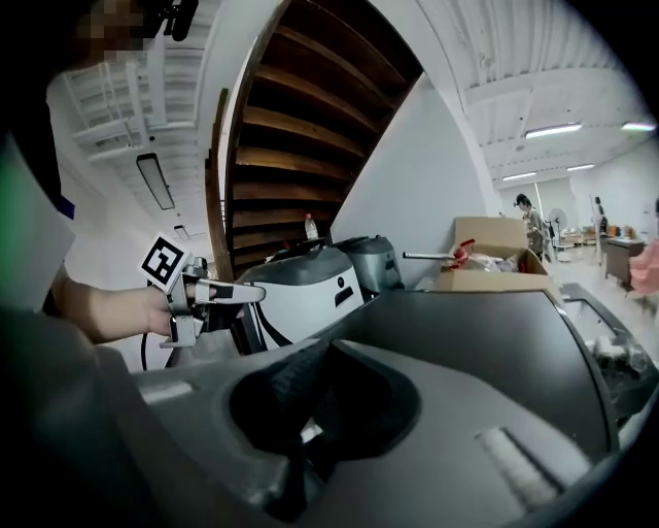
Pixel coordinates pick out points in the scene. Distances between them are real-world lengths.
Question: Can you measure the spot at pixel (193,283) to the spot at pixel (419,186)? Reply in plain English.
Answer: The vector from the spot at pixel (193,283) to the spot at pixel (419,186) has a length of 1.63 m.

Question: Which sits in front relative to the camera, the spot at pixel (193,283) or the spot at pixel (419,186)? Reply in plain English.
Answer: Comparing the spot at pixel (193,283) with the spot at pixel (419,186), the nearer to the camera is the spot at pixel (193,283).

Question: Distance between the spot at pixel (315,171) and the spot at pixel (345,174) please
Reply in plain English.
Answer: Between the spot at pixel (315,171) and the spot at pixel (345,174), the distance is 0.41 m.

